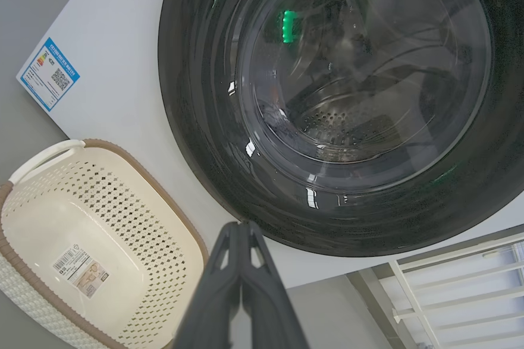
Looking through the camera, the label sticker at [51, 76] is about 43.7 centimetres away.
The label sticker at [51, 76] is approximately 6.9 centimetres in width.
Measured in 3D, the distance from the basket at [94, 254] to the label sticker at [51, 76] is 28.7 centimetres.
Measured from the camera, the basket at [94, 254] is 47.2 centimetres away.
